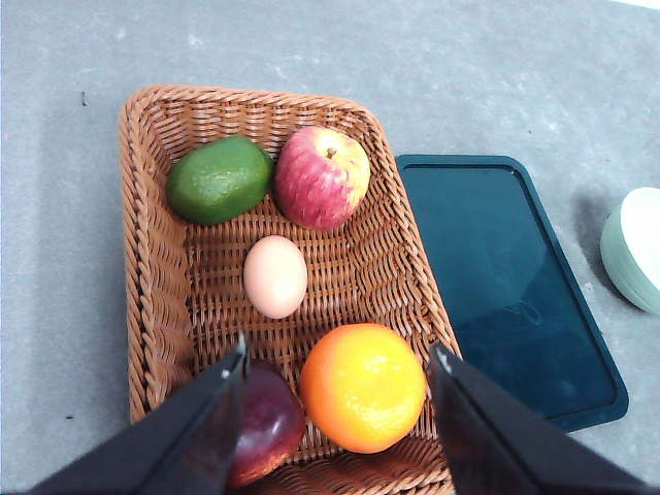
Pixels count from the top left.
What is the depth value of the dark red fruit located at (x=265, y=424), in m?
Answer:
0.248m from the camera.
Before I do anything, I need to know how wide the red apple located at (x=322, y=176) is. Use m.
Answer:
Close to 0.069m.
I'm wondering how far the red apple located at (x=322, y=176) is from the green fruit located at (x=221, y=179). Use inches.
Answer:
Straight line: 2.7in.
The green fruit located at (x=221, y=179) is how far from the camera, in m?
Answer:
The camera is 0.319m from the green fruit located at (x=221, y=179).
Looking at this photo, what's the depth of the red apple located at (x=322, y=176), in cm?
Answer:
32.7cm.
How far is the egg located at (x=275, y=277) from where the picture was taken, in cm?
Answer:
Somewhere near 31.3cm.
